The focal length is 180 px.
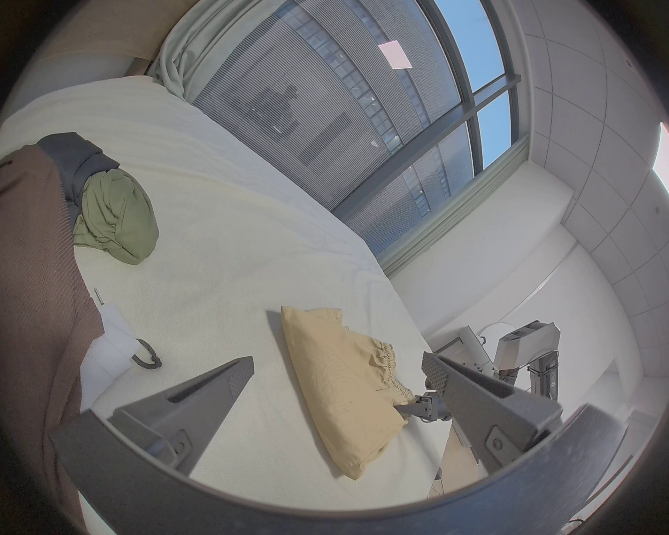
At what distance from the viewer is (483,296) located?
5.924 ft

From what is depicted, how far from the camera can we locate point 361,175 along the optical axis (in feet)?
4.516

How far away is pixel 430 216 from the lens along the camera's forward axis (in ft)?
5.612

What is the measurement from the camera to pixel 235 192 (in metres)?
0.399

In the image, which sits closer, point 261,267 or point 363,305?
point 261,267

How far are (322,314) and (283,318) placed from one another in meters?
0.121

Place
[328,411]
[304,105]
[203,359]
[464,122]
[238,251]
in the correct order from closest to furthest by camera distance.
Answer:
[203,359], [328,411], [238,251], [304,105], [464,122]

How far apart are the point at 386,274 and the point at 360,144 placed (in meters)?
1.456

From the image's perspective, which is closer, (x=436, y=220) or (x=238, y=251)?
(x=238, y=251)

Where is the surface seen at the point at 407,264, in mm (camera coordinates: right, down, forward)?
(913, -50, 2163)

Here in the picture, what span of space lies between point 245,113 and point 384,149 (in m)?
1.030

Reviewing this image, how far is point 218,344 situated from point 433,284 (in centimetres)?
229.5

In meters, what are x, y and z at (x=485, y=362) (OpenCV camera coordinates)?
(1.741, 1.084, 1.551)

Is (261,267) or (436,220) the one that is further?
(436,220)

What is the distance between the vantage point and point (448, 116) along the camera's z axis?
108.2 cm

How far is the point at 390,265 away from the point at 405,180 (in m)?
0.934

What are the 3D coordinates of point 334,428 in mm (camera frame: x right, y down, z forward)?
(1, 198, 178)

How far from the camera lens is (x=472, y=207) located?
69.82 inches

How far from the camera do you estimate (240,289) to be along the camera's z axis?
0.255 metres

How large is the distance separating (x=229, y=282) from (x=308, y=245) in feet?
1.116

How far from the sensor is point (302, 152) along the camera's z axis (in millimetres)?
1086

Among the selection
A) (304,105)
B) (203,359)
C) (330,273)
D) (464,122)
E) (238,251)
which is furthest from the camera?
(464,122)

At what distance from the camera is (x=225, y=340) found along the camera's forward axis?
0.188 meters
